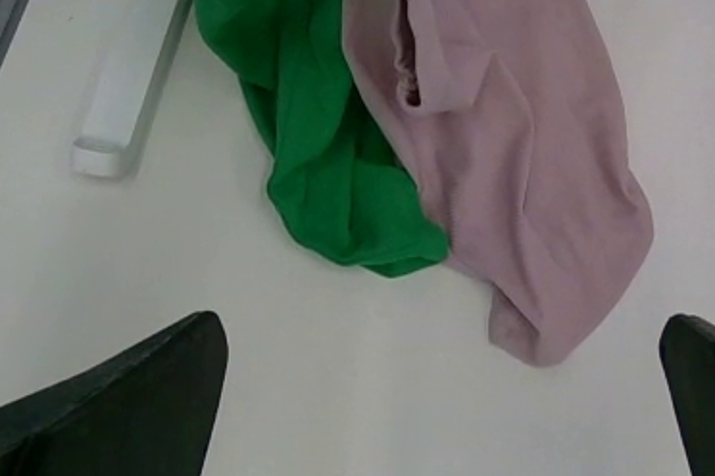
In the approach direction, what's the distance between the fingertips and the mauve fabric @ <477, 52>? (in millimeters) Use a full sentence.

Along the tool axis, the mauve fabric @ <477, 52> sits beyond the tool tip by 302 millimeters.

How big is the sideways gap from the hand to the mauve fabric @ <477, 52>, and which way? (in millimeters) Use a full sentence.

The horizontal offset in the image from the tool tip to the mauve fabric @ <477, 52> is 10 millimeters to the right.

